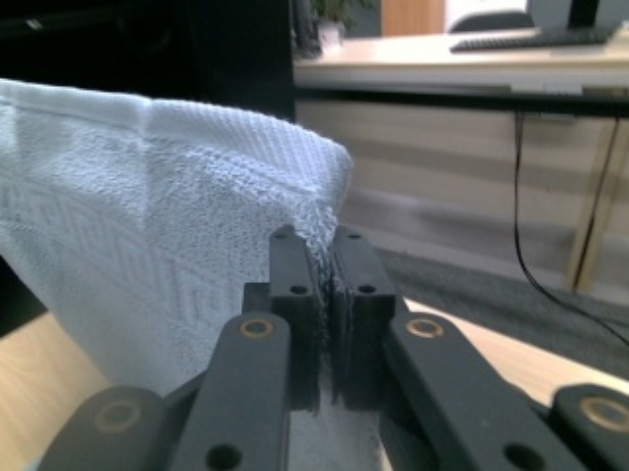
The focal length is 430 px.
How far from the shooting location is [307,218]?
107 mm

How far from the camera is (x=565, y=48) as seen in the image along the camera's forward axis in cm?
128.9

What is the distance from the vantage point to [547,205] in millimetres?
1398

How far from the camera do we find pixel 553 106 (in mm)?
930

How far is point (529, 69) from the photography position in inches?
46.14

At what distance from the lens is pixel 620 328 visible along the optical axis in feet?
4.442

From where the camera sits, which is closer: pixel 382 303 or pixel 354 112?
pixel 382 303

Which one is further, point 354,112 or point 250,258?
point 354,112

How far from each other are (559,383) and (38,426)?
1.722ft

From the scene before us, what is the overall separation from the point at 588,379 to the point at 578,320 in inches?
43.72

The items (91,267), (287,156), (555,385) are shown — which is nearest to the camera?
(287,156)

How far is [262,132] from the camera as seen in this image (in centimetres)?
12.5

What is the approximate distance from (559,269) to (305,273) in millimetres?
1631

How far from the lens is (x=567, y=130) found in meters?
1.260

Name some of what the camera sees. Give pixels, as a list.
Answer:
- towel (146,197)

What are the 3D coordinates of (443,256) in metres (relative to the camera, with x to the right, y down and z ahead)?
(0.505, 0.082, 1.747)

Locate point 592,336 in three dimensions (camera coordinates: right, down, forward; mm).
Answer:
(816, 299, 1332)

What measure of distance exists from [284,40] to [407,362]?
4.243 ft
